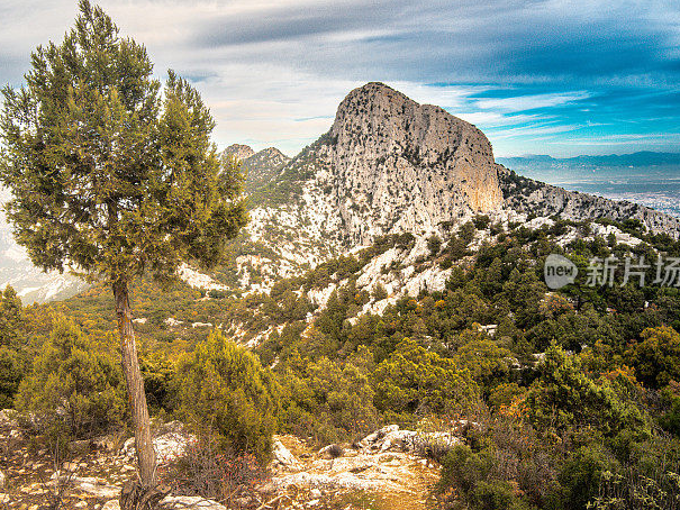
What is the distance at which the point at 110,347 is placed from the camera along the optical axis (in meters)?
12.6

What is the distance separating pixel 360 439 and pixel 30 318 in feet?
75.1

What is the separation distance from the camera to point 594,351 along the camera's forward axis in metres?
16.6

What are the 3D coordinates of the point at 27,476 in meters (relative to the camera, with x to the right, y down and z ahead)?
(-6.06, 4.32, 7.32)

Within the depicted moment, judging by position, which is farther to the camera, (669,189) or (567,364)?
(669,189)

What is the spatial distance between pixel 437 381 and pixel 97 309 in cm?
6209

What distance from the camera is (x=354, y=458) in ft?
30.2

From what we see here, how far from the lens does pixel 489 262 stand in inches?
1236

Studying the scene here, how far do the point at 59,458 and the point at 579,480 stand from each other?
9.95 metres

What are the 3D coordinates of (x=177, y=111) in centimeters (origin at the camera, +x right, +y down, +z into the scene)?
(-251, -219, 603)

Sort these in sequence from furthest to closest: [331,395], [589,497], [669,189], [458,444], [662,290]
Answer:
[669,189] → [662,290] → [331,395] → [458,444] → [589,497]

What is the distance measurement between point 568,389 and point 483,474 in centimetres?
373

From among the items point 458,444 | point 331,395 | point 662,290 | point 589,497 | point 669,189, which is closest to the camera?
point 589,497

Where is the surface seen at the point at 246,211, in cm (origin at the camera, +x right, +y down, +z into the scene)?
(-170, -77, 705)

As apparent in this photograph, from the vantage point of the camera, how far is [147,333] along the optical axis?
167 feet

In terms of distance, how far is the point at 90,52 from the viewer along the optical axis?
6.09 metres

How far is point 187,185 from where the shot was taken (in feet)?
19.4

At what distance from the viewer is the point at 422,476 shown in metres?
8.12

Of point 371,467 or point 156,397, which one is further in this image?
point 156,397

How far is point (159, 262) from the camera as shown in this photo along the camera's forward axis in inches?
251

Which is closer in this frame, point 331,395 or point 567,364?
point 567,364

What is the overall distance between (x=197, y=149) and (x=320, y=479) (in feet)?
22.4

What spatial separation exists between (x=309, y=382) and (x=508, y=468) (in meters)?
9.04
